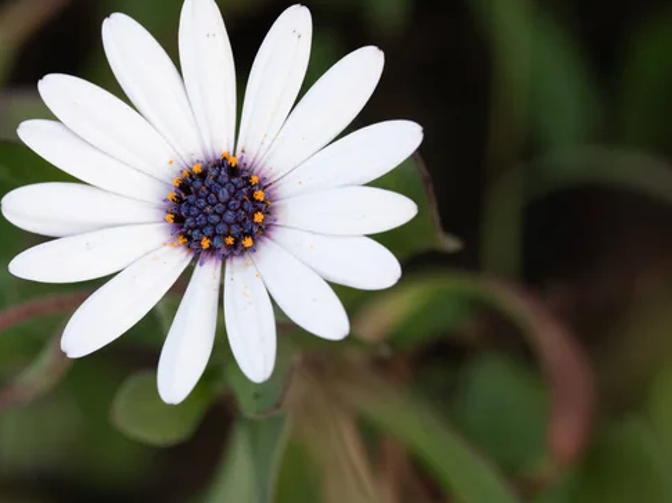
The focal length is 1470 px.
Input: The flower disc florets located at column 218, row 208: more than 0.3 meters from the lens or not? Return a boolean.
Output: false
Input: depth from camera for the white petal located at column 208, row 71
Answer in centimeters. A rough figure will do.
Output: 21 centimeters
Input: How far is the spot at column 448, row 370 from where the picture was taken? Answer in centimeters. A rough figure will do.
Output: 30 centimeters
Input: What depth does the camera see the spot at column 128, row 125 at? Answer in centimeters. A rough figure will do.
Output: 21 centimeters
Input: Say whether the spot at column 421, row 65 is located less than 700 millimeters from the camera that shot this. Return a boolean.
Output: true
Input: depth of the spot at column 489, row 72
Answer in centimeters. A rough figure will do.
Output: 32 centimeters
